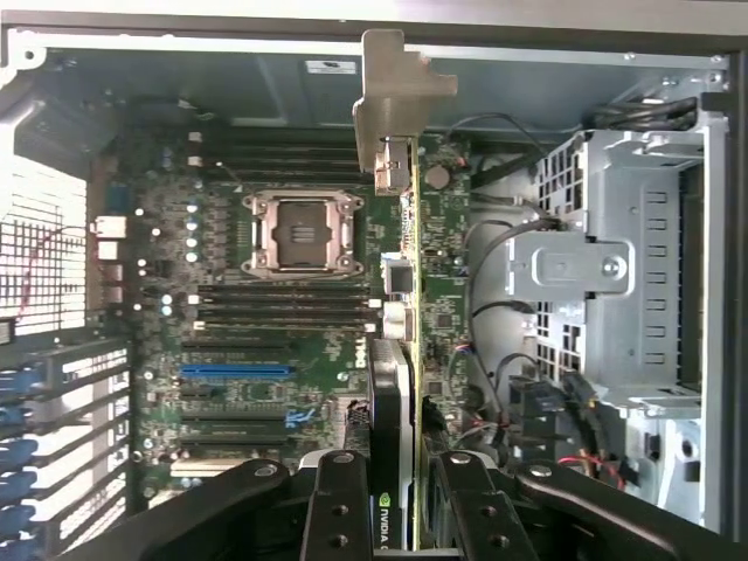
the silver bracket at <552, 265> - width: 48mm
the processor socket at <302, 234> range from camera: 391mm
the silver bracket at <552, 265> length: 86mm
